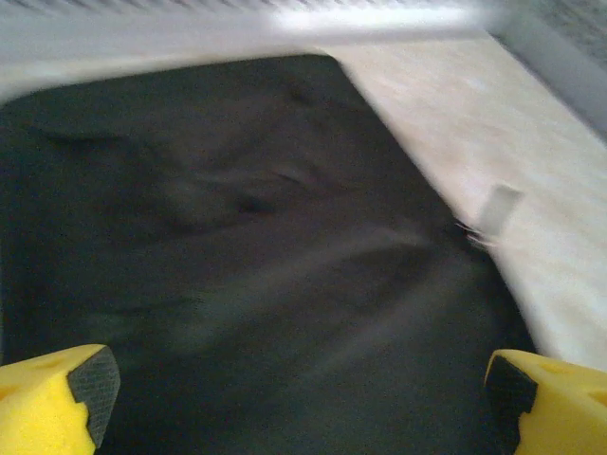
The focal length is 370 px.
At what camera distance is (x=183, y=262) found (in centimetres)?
22.2

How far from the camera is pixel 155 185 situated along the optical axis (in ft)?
0.810

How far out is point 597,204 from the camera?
0.494 m

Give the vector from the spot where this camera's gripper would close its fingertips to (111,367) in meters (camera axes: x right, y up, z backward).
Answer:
(-0.049, -0.001, -0.001)

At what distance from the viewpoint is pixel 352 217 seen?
263mm

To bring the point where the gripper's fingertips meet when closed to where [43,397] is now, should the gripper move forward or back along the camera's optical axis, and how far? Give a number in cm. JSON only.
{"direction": "back", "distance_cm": 2.4}

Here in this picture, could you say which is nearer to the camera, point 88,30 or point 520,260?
point 520,260

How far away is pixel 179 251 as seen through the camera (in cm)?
22.6

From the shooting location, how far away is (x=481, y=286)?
264 mm

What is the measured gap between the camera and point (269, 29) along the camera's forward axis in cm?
56.3

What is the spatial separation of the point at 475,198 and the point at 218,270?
0.358 metres

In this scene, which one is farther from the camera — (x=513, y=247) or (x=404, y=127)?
(x=404, y=127)

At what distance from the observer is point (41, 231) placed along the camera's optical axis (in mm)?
224

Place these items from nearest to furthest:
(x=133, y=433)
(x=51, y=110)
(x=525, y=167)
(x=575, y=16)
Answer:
(x=133, y=433) → (x=51, y=110) → (x=525, y=167) → (x=575, y=16)

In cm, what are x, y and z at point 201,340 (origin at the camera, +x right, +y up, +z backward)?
(-5.3, -6.1, -20.5)

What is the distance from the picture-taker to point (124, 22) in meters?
0.477

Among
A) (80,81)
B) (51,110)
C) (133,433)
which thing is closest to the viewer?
(133,433)

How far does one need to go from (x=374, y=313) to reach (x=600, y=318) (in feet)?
1.053

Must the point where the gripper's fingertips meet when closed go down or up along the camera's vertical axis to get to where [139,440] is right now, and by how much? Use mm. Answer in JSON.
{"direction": "down", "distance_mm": 68}

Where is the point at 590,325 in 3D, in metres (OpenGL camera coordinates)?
(0.305, -0.099, -0.384)

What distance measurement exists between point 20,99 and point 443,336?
0.339 meters

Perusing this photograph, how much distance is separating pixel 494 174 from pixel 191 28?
458 mm

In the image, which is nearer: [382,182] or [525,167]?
[382,182]

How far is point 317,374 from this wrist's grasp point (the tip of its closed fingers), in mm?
126

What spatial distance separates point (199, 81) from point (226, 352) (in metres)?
0.225

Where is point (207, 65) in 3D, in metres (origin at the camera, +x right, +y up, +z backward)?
(-0.080, 0.147, -0.332)

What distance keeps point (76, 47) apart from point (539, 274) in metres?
0.621
